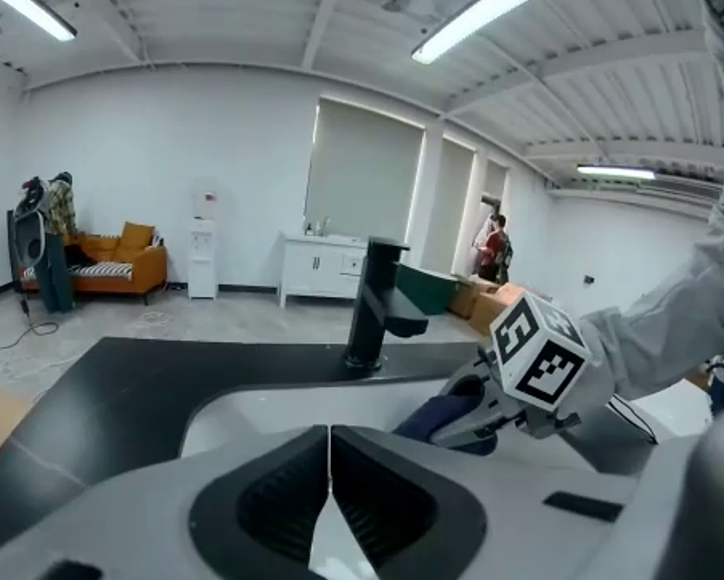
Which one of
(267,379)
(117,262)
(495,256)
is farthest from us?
(495,256)

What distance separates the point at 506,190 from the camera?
391.9cm

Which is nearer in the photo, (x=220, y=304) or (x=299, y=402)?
(x=299, y=402)

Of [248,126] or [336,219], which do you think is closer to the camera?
[248,126]

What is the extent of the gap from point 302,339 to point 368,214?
1.987 m

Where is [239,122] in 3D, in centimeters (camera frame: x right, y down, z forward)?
(-127.7, -189.4, 219.4)

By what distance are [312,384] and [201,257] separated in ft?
8.186

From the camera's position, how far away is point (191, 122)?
1970 millimetres

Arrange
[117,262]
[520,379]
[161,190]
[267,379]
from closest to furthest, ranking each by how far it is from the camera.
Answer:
[520,379] → [267,379] → [117,262] → [161,190]

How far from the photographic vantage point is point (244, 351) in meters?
0.305

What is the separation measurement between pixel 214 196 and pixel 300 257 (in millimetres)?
1111

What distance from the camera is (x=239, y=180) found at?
2.381 meters

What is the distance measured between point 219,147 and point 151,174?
0.822 m

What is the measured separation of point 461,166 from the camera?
138.41 inches

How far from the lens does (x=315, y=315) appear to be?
242.7cm

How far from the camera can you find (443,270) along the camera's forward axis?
3.924 metres

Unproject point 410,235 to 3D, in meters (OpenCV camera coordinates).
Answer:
(0.698, -0.786, 3.482)

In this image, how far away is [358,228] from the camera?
3.178 m

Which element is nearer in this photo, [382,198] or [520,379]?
[520,379]

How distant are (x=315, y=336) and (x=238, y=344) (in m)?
1.729

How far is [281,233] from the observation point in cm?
273.1

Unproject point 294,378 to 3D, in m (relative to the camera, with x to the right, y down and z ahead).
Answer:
(-0.081, 0.109, 0.277)

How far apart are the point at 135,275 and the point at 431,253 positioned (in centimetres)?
376.7
